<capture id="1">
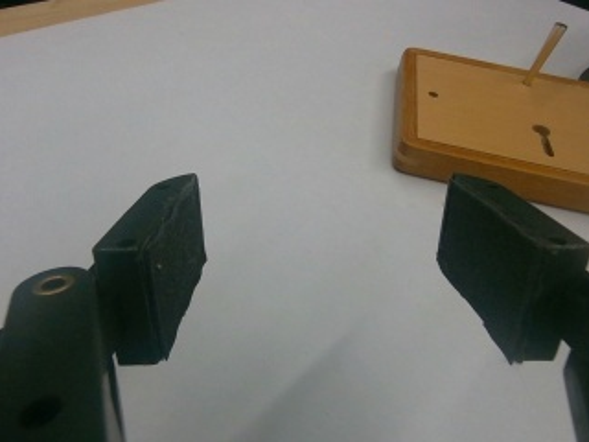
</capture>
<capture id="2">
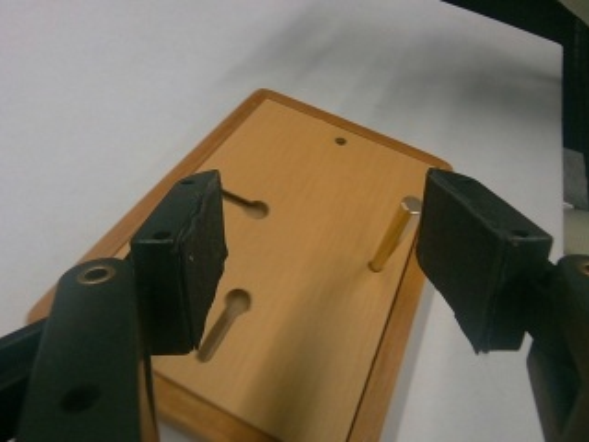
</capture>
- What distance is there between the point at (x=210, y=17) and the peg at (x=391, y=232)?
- 282 mm
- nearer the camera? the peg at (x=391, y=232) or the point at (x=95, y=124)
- the peg at (x=391, y=232)
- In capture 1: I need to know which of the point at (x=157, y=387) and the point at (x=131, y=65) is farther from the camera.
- the point at (x=131, y=65)
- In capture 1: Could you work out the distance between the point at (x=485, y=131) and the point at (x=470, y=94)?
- 42 mm
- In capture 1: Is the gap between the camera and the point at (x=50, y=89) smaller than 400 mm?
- yes
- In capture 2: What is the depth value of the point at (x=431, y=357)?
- 164 mm
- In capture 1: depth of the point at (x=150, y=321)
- 75 mm
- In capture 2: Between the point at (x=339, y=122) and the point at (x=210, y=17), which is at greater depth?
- the point at (x=210, y=17)
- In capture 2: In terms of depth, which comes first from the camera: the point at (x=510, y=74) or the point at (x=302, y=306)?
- the point at (x=302, y=306)
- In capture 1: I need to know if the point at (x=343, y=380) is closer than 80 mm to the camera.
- no
